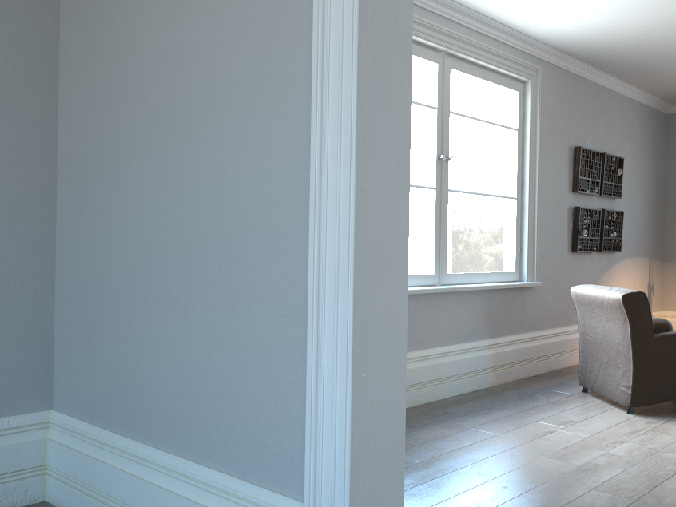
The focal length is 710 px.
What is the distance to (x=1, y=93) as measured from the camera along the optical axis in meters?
2.77

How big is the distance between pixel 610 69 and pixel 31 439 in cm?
580

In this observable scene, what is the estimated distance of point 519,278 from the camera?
19.1 feet

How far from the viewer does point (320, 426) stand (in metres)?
1.84

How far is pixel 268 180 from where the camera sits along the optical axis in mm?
2027

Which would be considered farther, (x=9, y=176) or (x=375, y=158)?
(x=9, y=176)

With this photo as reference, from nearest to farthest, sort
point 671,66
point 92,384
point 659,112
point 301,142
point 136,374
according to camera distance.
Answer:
point 301,142, point 136,374, point 92,384, point 671,66, point 659,112

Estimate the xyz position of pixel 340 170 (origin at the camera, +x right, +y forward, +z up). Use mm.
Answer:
(7, 1811, 213)

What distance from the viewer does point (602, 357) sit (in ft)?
16.0

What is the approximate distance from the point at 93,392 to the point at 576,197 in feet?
16.3

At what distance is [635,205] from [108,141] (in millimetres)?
6311

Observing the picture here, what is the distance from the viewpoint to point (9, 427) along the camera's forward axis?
9.17 ft

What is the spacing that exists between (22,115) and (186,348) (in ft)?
4.13

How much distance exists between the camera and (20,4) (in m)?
2.81

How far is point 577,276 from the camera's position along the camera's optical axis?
6498 mm

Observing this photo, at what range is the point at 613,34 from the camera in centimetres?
548

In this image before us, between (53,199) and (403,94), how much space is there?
66.5 inches

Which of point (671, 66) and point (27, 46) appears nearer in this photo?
point (27, 46)

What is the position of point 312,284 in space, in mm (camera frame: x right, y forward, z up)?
(-65, 1843, -81)

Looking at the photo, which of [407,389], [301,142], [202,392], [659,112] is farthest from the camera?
[659,112]

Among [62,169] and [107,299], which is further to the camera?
[62,169]

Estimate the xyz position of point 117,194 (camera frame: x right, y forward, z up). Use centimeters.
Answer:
(-80, 260, 22)

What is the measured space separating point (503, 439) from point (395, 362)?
222 centimetres
